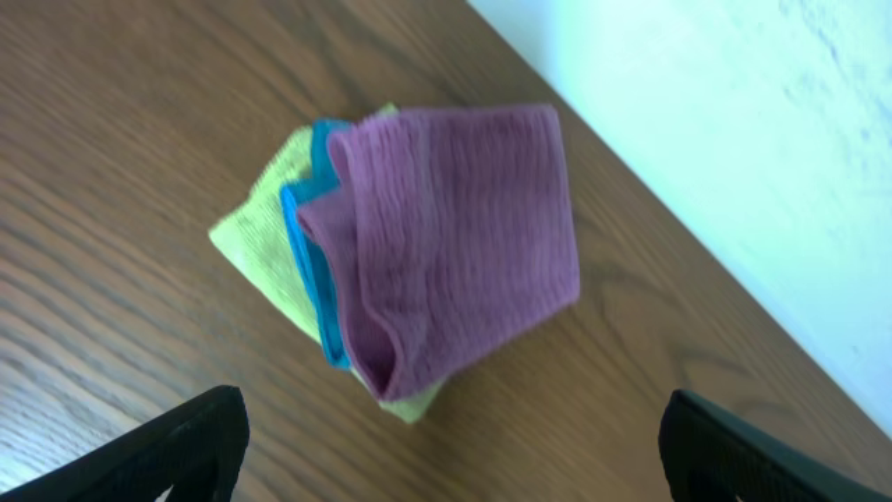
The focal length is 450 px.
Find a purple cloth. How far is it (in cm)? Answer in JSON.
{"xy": [441, 229], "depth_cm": 22.3}
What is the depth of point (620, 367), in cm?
36.7
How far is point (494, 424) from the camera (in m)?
0.315
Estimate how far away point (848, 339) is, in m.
0.453
